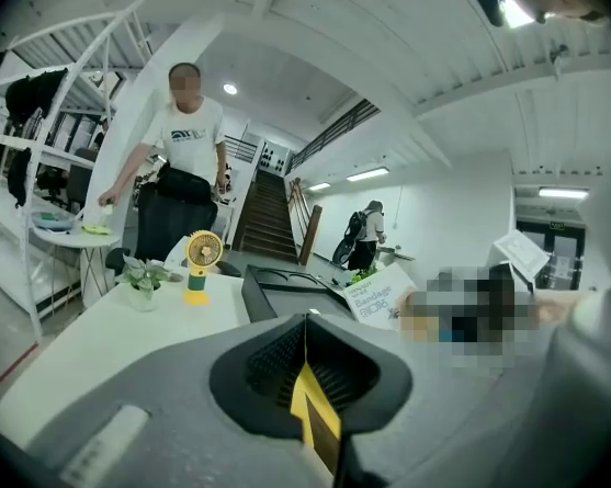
- Give me the depth of the spot at pixel [276, 114].
- 5.78 metres
- Which is closer: the spot at pixel [215, 295], the bandage box near [381, 294]?
- the bandage box near [381, 294]
- Let me know the depth of the spot at pixel [355, 145].
- 2.65 metres
- what's the real distance the spot at pixel [354, 176] to the bandage box near [381, 294]
- 3.70 metres
- In this photo, does the spot at pixel [354, 176] lie less than 7.4 metres from the point the shot was taken from?
- yes
- The spot at pixel [318, 193] and the spot at pixel [192, 328]: which one is nearer to the camera?
- the spot at pixel [192, 328]
- Estimate how far from the lens the spot at pixel [384, 103] is.
- 1.43 metres
